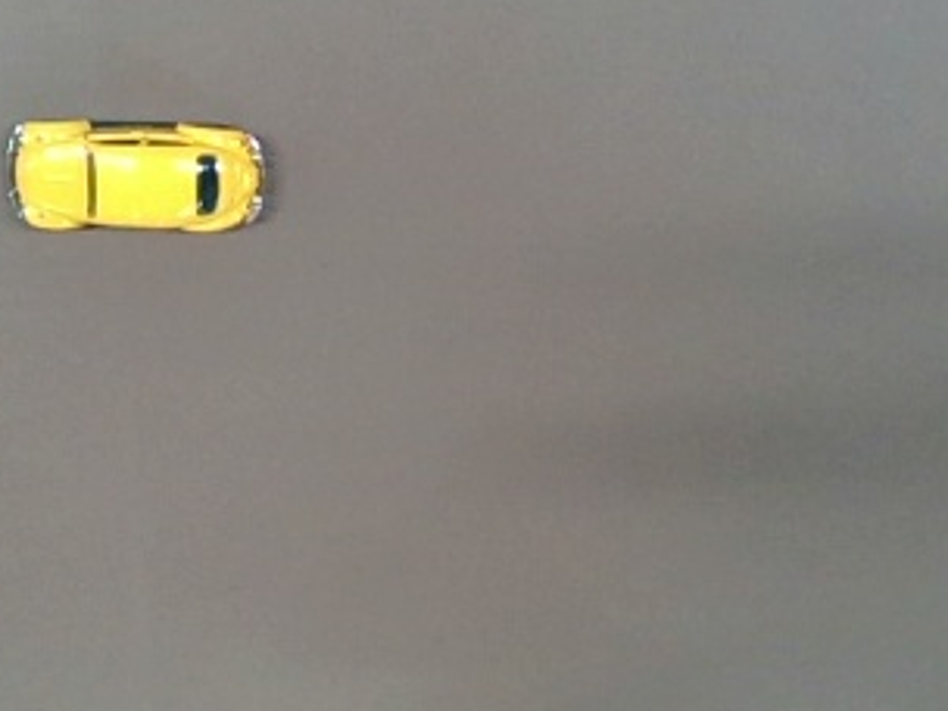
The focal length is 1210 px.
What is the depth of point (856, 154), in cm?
53.2
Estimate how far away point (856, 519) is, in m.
0.582
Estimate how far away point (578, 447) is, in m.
0.576
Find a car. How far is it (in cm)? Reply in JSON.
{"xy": [85, 176], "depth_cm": 51.7}
